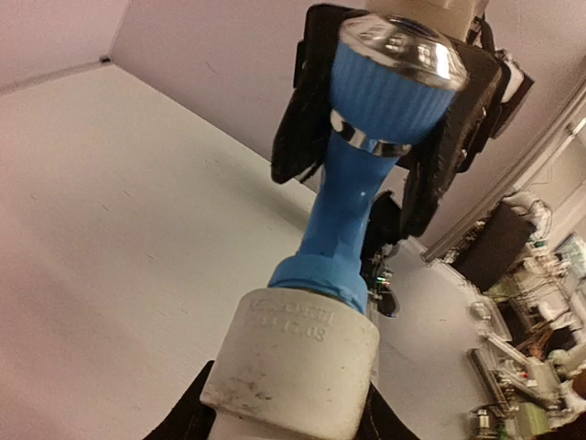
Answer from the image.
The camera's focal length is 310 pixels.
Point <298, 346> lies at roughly 0.06 metres from the camera.
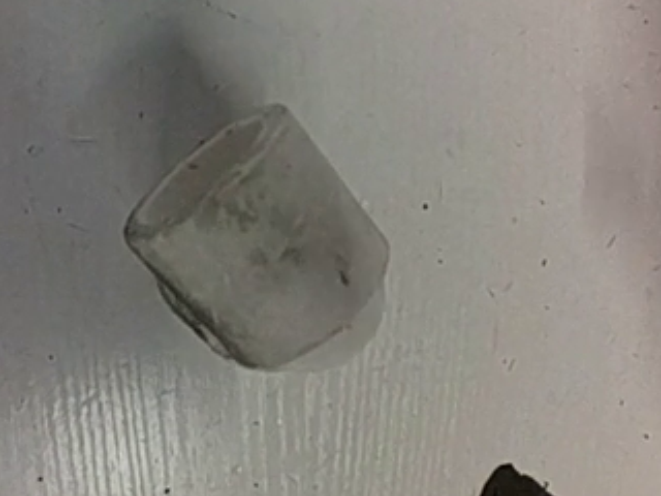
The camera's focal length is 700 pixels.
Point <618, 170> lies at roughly 0.22 metres from the camera.
